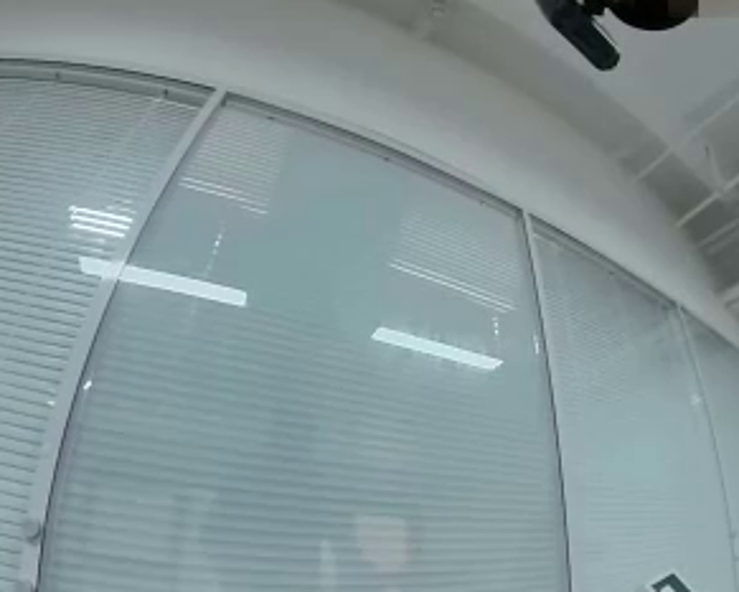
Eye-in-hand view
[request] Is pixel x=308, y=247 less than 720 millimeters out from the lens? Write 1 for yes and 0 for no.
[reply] 0
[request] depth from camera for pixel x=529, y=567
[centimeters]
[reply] 66.2 centimeters
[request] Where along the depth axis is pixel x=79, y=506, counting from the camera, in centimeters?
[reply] 49.7 centimeters
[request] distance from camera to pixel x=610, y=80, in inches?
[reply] 80.4 inches
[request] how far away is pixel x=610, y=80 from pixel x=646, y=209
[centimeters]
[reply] 86.0 centimeters
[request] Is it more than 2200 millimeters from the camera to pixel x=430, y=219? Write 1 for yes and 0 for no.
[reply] 0
